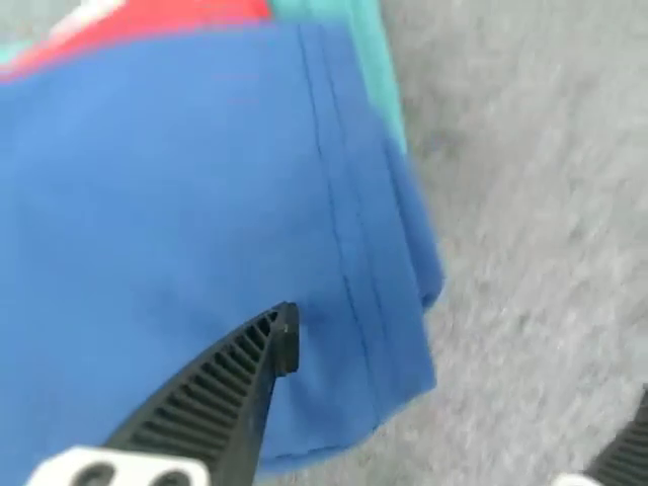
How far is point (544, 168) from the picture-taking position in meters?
0.22

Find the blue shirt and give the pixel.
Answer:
(152, 201)

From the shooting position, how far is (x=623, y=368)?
0.21 metres

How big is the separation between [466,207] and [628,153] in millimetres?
80

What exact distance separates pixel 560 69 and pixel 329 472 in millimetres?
218

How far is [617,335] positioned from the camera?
8.32 inches

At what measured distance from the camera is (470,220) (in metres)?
0.22

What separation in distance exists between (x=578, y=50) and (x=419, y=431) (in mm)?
194

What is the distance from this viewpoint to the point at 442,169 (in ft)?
0.72

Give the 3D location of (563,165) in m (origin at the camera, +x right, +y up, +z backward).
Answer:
(0.115, 0.034, -0.217)

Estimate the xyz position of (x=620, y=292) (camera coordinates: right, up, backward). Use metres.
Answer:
(0.138, -0.025, -0.212)

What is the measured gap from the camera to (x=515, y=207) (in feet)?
0.71

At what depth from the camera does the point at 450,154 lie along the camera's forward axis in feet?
0.72

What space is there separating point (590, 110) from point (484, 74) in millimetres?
52

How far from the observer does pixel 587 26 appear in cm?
21.8
